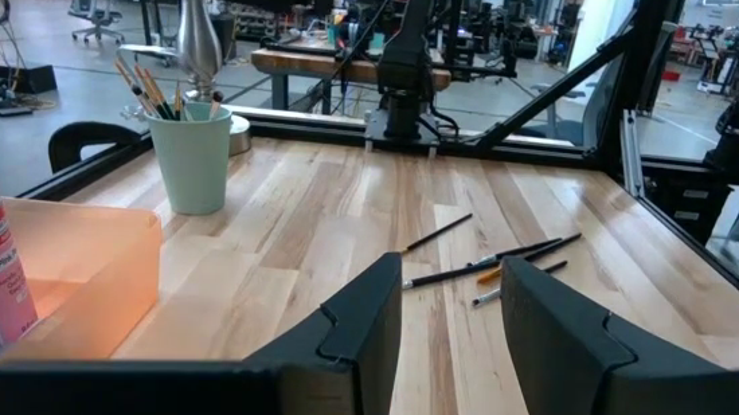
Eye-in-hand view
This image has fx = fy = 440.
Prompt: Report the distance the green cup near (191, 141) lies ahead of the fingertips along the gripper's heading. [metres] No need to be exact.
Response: 0.33 m.

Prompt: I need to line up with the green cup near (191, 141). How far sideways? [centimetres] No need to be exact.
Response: 24 cm left.

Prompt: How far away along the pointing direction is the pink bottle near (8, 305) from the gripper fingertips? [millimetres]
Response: 127 mm.

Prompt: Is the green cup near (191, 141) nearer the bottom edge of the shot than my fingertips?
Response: No.

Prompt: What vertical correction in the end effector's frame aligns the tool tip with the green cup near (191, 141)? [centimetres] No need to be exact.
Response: 3 cm down.

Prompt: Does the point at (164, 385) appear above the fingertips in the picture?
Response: No.

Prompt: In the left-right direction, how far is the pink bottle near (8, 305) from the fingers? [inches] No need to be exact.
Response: 10 in left.

